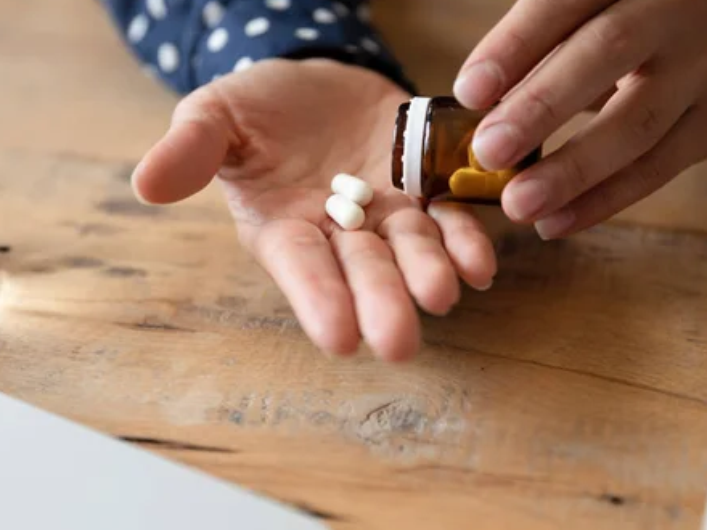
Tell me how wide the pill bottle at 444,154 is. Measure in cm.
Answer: 3.7 cm
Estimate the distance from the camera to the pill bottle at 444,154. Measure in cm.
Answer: 63.5 cm
